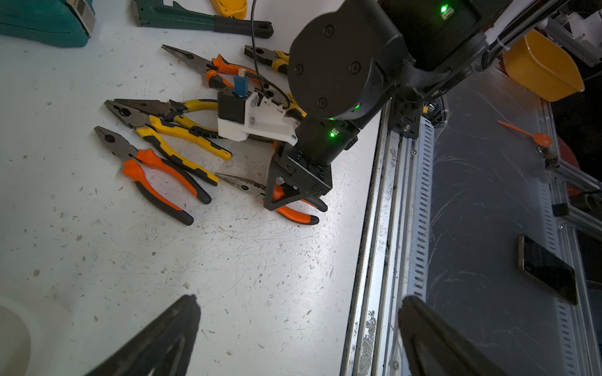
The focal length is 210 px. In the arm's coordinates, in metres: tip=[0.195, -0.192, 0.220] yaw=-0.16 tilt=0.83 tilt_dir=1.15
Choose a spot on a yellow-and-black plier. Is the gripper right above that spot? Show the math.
Yellow-and-black plier: at (147, 124)
Spot straight below the gripper: (257, 276)
Error right in the picture ≈ -0.160 m
Error up in the picture ≈ 0.185 m
Picture right, in the arm's axes = (cos(yaw), sin(yaw)) = (cos(-0.16), sin(-0.16)) = (0.987, -0.159)
Picture up, in the arm's axes = (-sin(yaw), cos(yaw)) = (0.159, 0.987)
Move = error right × picture right + error up × picture up = -0.160 × (0.987, -0.159) + 0.185 × (0.159, 0.987) = (-0.129, 0.208) m
Target = tip + move = (0.195, -0.192) + (-0.129, 0.208) = (0.066, 0.016) m
Length of the move = √((-0.129)² + 0.208²) = 0.245 m
Lined up (within 0.02 m)? 0.245 ≥ 0.02, so no
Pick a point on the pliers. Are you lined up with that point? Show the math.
Pliers: at (132, 155)
Spot straight below the gripper: (257, 276)
Error right in the picture ≈ -0.169 m
Error up in the picture ≈ 0.140 m
Picture right, in the arm's axes = (cos(yaw), sin(yaw)) = (cos(-0.16), sin(-0.16)) = (0.987, -0.159)
Picture up, in the arm's axes = (-sin(yaw), cos(yaw)) = (0.159, 0.987)
Move = error right × picture right + error up × picture up = -0.169 × (0.987, -0.159) + 0.140 × (0.159, 0.987) = (-0.145, 0.165) m
Target = tip + move = (0.195, -0.192) + (-0.145, 0.165) = (0.050, -0.027) m
Length of the move = √((-0.145)² + 0.165²) = 0.220 m
Lined up (within 0.02 m)? 0.220 ≥ 0.02, so no
